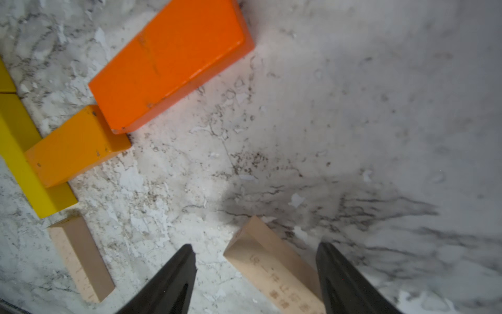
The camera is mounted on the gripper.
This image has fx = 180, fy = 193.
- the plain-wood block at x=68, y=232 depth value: 15 cm
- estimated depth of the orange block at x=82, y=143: 11 cm
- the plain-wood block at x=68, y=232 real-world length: 8 cm
